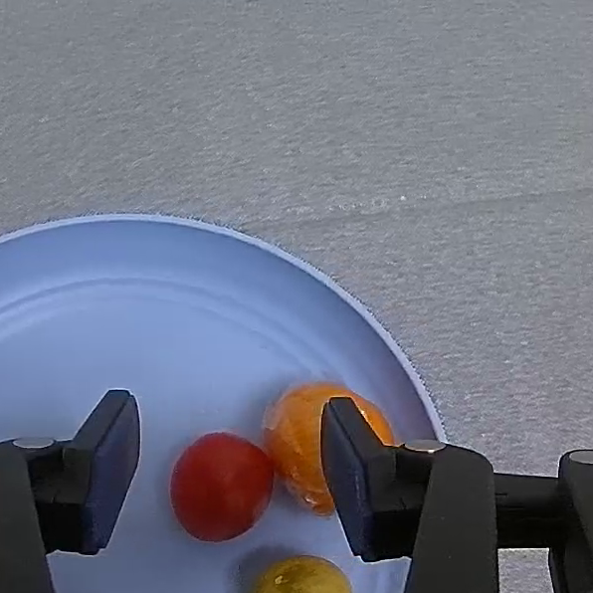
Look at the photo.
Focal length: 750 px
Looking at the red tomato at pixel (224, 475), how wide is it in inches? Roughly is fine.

My estimate is 1 inch.

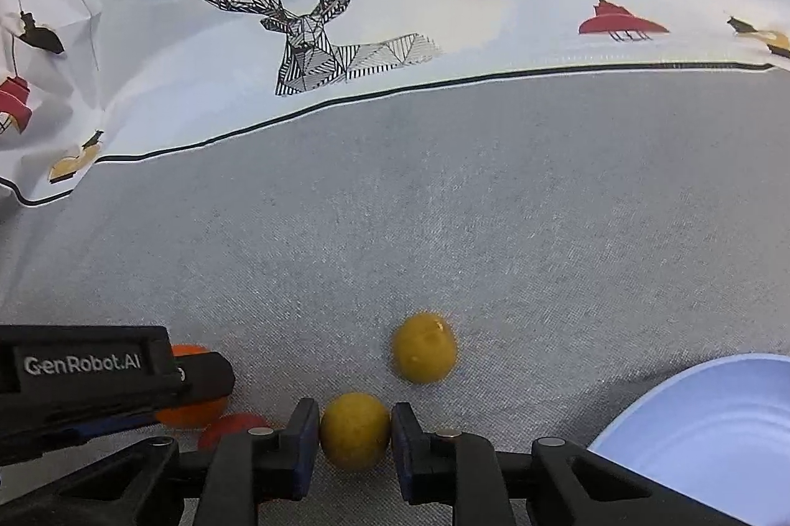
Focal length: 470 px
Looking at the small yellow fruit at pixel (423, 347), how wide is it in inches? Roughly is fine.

My estimate is 1 inch.

